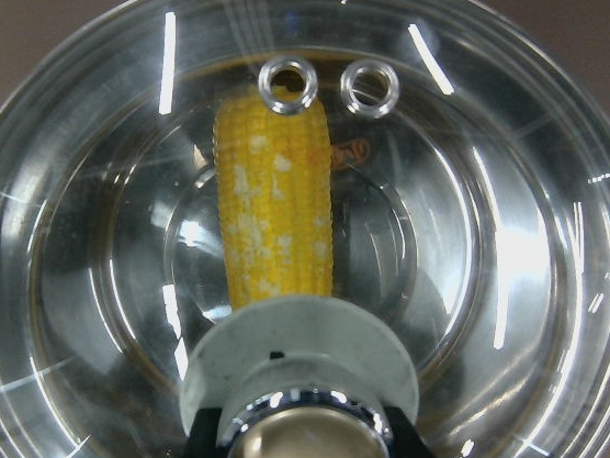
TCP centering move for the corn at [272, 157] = 0.7 cm left / 9.0 cm up
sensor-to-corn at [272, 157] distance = 20.1 cm
